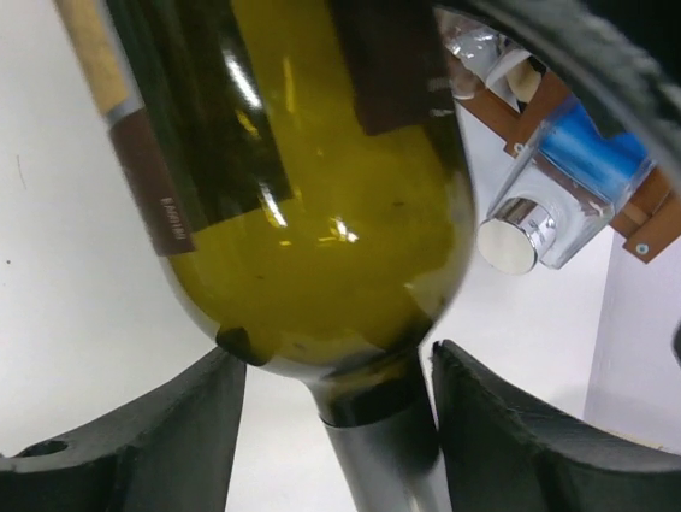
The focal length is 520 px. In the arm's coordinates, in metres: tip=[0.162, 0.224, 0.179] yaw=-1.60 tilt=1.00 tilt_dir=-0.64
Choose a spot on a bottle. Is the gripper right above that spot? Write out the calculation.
Bottle: pixel (272, 101)
Going straight down, the gripper lands at: (125, 291)
Offset right in the picture: about -0.047 m (measured in the arm's xy plane; from this camera angle, the point appears right of the landing spot)
Offset up in the picture: about 0.055 m
Picture right, in the arm's axes = (cos(yaw), sin(yaw)) = (cos(-1.60), sin(-1.60)) = (-0.029, -1.000)
Picture up, in the arm's axes = (-sin(yaw), cos(yaw)) = (1.000, -0.029)
Move = offset right * picture right + offset up * picture up = -0.047 * (-0.029, -1.000) + 0.055 * (1.000, -0.029) = (0.056, 0.045) m
Goal = tip + move = (0.162, 0.224) + (0.056, 0.045) = (0.218, 0.269) m
Distance to move = sqrt(0.056^2 + 0.045^2) = 0.072 m
Lined up (within 0.02 m)? 0.072 >= 0.02, so no
